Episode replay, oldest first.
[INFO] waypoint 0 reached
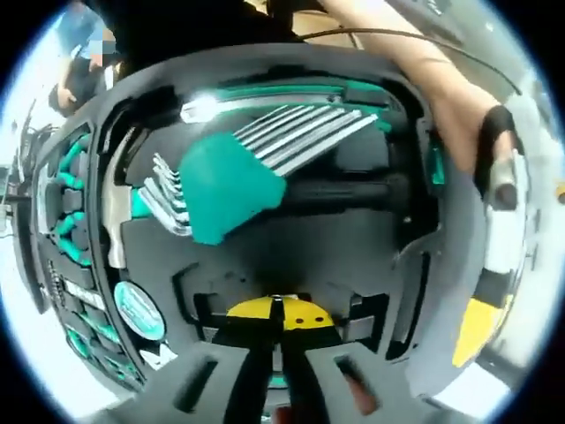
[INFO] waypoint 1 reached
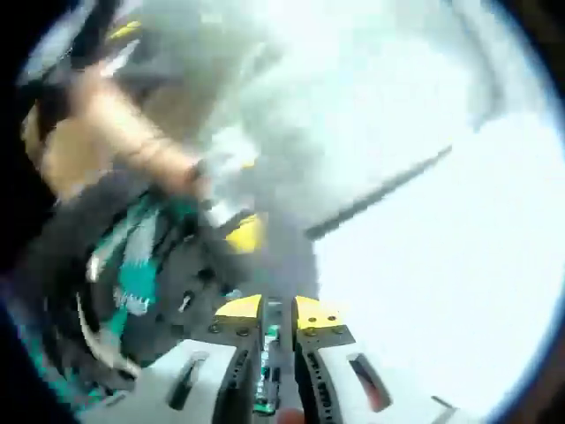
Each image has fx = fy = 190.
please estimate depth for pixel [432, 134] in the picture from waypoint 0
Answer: 3.9 inches, roughly.
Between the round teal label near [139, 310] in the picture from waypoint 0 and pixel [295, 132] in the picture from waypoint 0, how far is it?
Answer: Looks like 6.6 inches.
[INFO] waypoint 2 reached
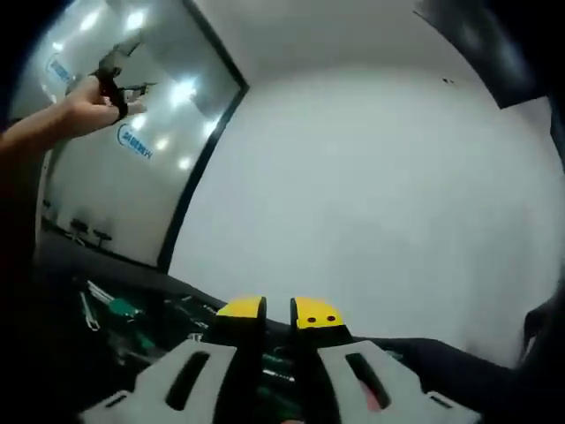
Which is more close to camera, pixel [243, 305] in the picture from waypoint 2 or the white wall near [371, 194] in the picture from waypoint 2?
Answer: Pixel [243, 305] in the picture from waypoint 2 is closer.
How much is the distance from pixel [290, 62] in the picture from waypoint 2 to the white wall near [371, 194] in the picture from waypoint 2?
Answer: Around 47.5 inches.
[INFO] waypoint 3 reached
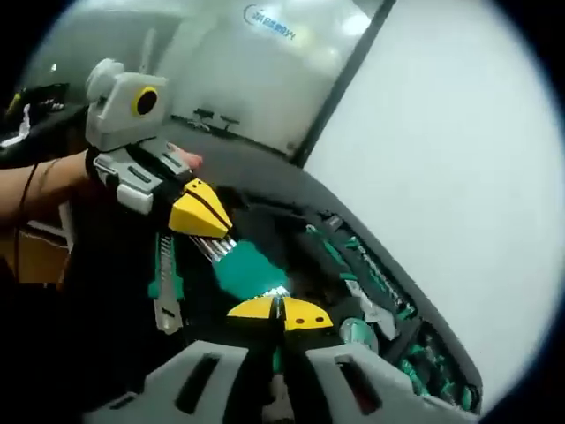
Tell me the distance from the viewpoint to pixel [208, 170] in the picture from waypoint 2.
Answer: About 41.3 inches from the camera.
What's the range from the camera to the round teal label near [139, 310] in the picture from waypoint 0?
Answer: That's 3.8 inches.
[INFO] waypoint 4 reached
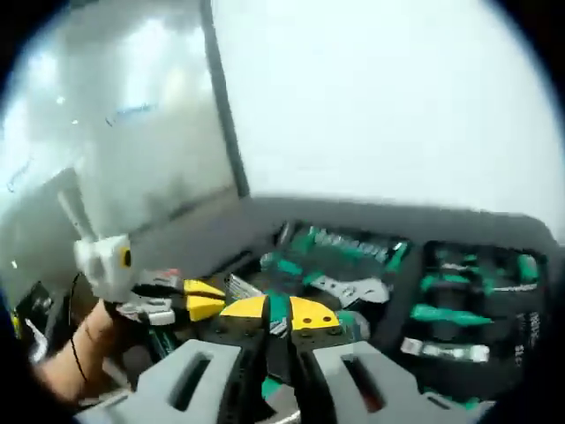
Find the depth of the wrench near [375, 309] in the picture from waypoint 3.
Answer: 7.2 inches or so.
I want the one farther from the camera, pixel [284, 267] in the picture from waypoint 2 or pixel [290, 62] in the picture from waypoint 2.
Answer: It would be pixel [290, 62] in the picture from waypoint 2.
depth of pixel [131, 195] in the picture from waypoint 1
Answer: Roughly 8.9 inches.
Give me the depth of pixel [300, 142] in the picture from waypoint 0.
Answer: About 3.7 inches from the camera.
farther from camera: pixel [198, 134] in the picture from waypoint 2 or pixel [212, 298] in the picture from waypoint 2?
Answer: Pixel [198, 134] in the picture from waypoint 2 is the more distant one.
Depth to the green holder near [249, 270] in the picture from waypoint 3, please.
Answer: The camera is 5.5 inches from the green holder near [249, 270] in the picture from waypoint 3.
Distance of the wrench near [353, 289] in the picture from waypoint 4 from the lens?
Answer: That's 7.7 inches.
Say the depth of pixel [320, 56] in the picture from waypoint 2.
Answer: 39.0 inches from the camera.
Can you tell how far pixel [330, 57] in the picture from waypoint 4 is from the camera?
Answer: That's 15.4 inches.
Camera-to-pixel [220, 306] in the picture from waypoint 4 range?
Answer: The camera is 7.9 inches from pixel [220, 306] in the picture from waypoint 4.
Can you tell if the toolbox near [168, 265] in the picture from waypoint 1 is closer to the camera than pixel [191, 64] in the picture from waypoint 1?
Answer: Yes.
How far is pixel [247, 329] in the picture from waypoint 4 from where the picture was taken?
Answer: 2.7 inches.
